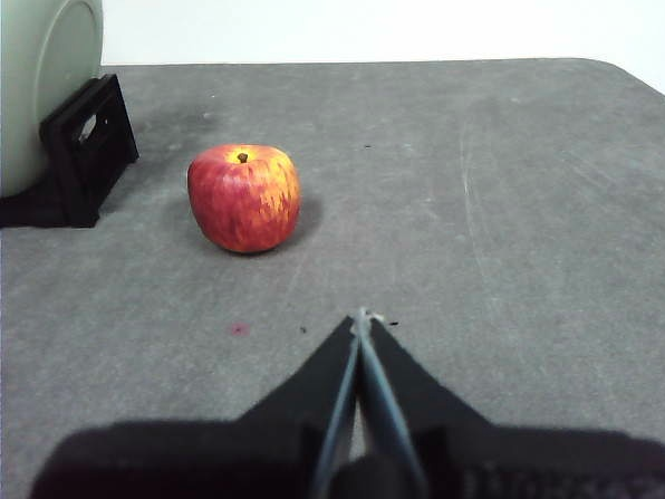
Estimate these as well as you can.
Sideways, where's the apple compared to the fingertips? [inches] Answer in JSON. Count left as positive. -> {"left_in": 3.0}
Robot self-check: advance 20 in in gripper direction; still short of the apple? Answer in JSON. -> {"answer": false}
